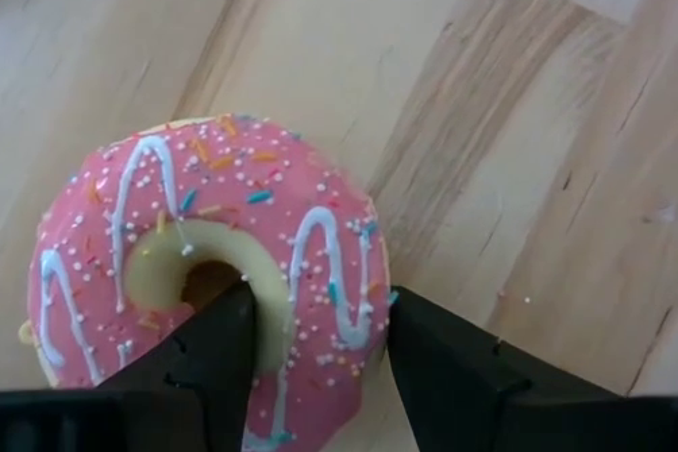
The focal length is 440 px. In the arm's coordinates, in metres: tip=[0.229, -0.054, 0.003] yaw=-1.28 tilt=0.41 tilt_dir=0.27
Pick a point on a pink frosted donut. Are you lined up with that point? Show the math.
Pink frosted donut: pixel (208, 277)
Where the gripper would land: (325, 302)
Offset right in the picture: about -0.027 m
Offset up in the picture: about 0.007 m
Picture right, in the arm's axes = (cos(yaw), sin(yaw)) = (cos(-1.28), sin(-1.28)) = (0.287, -0.958)
Picture up, in the arm's axes = (-sin(yaw), cos(yaw)) = (0.958, 0.287)
Move = offset right * picture right + offset up * picture up = -0.027 * (0.287, -0.958) + 0.007 * (0.958, 0.287) = (-0.001, 0.028) m
Target = tip + move = (0.229, -0.054) + (-0.001, 0.028) = (0.228, -0.026) m
Distance to move = sqrt((-0.001)^2 + 0.028^2) = 0.028 m
Lined up (within 0.02 m)? 0.028 >= 0.02, so no
